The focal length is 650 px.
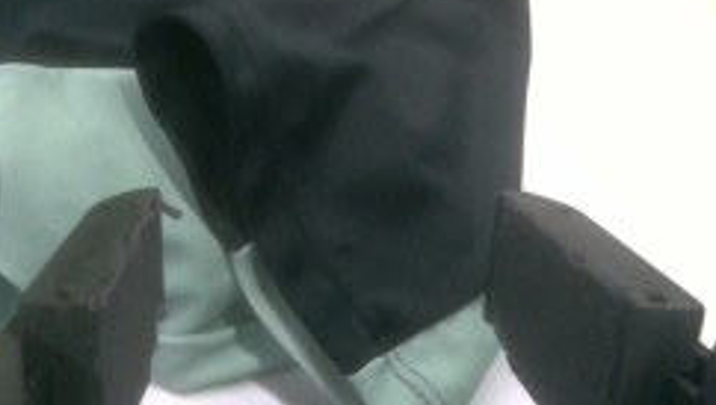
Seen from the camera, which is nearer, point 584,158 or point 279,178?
point 279,178

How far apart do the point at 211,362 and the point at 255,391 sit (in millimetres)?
13

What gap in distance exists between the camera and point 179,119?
5.81 inches

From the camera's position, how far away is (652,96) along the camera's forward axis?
27.5cm

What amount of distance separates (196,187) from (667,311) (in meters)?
0.106

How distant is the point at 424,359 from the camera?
0.520ft

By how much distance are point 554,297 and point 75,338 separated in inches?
2.38

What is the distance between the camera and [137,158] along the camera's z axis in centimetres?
14.7

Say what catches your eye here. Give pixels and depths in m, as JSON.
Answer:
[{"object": "black sleeve", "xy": [338, 161], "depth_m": 0.163}]

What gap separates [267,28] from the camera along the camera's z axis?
0.153 meters

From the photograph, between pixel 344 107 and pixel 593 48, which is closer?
pixel 344 107

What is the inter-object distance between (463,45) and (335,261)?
108 millimetres

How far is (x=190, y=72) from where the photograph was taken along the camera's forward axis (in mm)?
147

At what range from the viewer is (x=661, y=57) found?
0.964 feet

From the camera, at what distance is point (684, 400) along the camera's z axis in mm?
75

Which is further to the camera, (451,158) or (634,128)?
(634,128)

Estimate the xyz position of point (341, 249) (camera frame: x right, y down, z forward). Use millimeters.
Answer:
(-5, 12, 158)

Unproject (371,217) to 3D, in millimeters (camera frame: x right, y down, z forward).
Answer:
(3, 4, 164)
